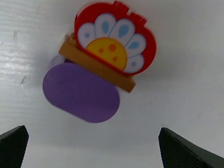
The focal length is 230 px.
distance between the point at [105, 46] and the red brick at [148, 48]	3 cm
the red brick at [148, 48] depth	17 cm
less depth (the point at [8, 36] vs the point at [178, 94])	the point at [8, 36]
